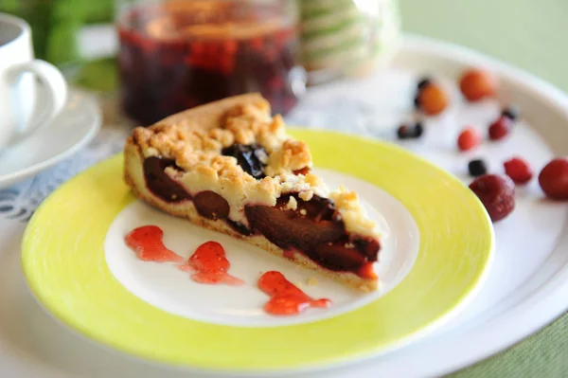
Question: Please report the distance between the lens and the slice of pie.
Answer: 18.6 inches

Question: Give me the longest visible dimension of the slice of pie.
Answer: 5.2 inches

